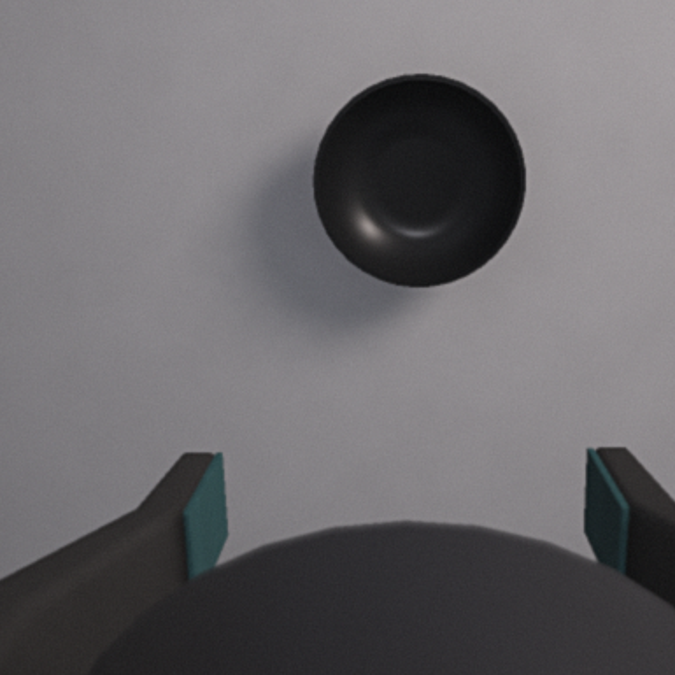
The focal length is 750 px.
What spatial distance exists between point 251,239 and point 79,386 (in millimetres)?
150

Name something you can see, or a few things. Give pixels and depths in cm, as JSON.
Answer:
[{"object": "bowl", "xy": [419, 181], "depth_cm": 43.7}]

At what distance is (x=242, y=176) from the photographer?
0.450 meters

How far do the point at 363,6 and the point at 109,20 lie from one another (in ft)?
0.478

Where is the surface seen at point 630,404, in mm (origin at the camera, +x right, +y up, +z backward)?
(187, -43, -472)

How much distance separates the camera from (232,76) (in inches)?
17.04

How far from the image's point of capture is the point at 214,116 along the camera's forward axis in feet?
1.446

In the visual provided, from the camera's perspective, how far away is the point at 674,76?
0.410 m

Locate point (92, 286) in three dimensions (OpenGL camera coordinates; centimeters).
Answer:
(-15.2, 3.2, -48.0)

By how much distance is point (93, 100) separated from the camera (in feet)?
1.459

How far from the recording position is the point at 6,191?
466mm

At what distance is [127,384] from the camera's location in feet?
1.634

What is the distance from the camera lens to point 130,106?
1.455 ft
